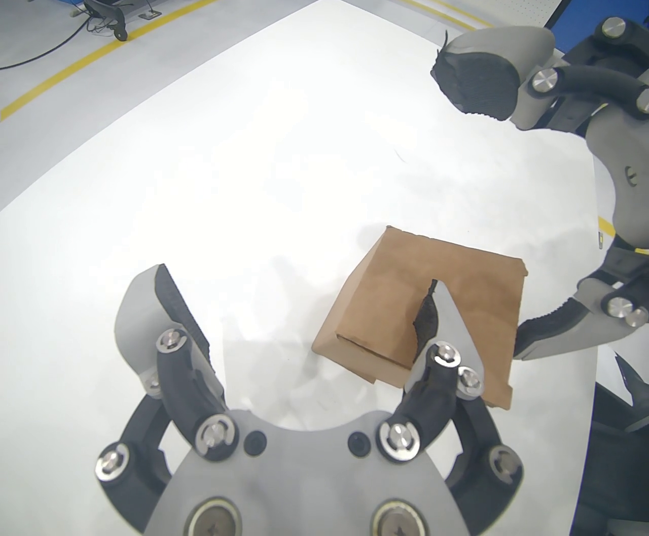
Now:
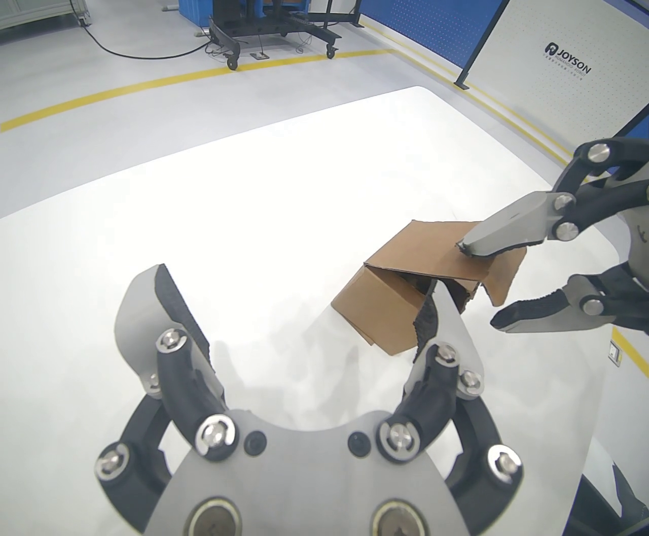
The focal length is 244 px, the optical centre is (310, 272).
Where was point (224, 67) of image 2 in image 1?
[114, 40]
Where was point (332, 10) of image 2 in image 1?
out of view
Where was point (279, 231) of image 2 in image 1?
[179, 254]
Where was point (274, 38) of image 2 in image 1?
out of view
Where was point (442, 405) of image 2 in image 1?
on the gripper
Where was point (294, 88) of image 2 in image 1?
[200, 39]
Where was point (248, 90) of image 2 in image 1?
[147, 58]
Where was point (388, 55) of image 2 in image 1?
out of view
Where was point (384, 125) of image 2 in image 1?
[291, 60]
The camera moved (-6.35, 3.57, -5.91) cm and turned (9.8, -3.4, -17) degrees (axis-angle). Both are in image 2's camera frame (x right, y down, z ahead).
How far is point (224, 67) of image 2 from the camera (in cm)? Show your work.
In image 1: (114, 40)
Lens distortion: too large to triangulate
Depth ~ 166.5 cm
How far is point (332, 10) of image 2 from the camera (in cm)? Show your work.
In image 1: out of view, so can't triangulate
Depth ~ 256.0 cm
